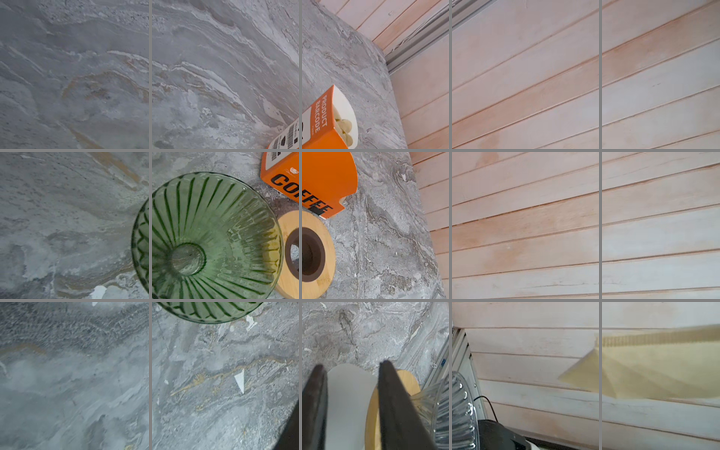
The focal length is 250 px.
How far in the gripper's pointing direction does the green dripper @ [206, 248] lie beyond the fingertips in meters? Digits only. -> 0.144
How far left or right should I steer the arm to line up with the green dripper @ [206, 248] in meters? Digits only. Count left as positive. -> 0.133
